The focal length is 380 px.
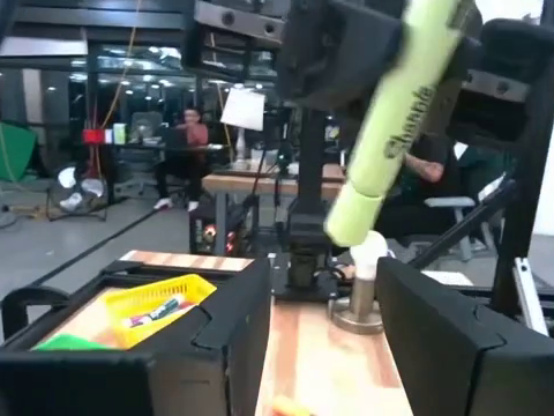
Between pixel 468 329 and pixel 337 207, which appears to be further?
pixel 337 207

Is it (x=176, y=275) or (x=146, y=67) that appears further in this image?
(x=146, y=67)

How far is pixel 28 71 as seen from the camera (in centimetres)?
489.0

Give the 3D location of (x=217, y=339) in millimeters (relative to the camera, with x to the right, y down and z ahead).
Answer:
(-10, 22, 62)

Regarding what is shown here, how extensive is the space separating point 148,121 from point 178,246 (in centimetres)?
178.4

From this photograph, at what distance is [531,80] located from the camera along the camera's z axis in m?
0.187

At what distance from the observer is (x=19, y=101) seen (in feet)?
16.081

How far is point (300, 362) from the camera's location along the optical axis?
0.502 metres

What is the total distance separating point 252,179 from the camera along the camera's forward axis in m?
2.026

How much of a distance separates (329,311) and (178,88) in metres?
4.390

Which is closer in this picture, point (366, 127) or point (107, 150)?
point (366, 127)

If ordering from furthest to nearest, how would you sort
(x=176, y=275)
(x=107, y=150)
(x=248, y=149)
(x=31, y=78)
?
(x=31, y=78), (x=107, y=150), (x=248, y=149), (x=176, y=275)

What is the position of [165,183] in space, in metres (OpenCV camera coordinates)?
(-1.341, -0.298, 4.576)

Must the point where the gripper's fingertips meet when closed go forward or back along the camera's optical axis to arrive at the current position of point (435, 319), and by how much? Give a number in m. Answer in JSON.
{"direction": "back", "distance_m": 0.038}

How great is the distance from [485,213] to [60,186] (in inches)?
181.51

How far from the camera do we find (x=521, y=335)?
0.061 m

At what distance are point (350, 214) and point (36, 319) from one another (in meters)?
0.590

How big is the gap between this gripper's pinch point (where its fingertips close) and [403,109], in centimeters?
5.9

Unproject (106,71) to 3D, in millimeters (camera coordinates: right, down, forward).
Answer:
(-2095, -1685, 4686)

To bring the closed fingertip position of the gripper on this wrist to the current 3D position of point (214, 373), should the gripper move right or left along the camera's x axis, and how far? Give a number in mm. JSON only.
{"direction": "left", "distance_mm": 24}

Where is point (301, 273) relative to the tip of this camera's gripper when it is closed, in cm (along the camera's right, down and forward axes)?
(3.0, 9.6, 55.7)

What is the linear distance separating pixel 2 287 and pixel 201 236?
4.441 ft

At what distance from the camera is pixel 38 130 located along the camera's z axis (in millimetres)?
4936

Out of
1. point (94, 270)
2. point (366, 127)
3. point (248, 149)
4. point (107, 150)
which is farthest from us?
point (107, 150)

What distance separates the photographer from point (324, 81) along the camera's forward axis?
0.153 metres

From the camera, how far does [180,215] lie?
431.1 centimetres

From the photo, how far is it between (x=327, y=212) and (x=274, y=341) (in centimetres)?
22.7
